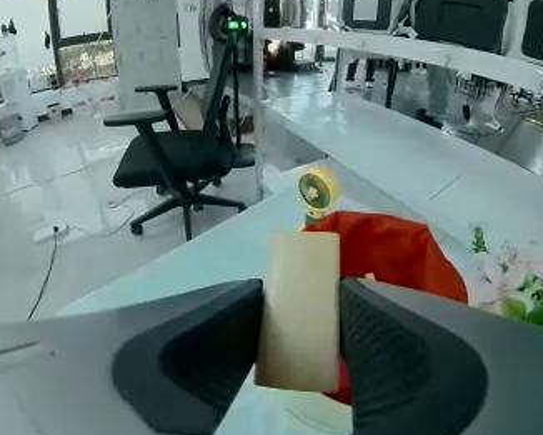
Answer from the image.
**Question:** depth from camera for the spot at pixel x=452, y=209
Round it.
**Answer:** 56 centimetres

**Question:** depth from camera for the spot at pixel x=124, y=65
Round it.
**Answer:** 279 centimetres

**Question:** depth from camera for the tan wooden block at x=300, y=310
Round it.
**Answer:** 11 centimetres

**Question:** depth from camera for the spot at pixel x=277, y=254
Round it.
**Answer:** 12 centimetres

**Question:** depth from camera for the spot at pixel x=99, y=139
Round it.
**Answer:** 233 centimetres

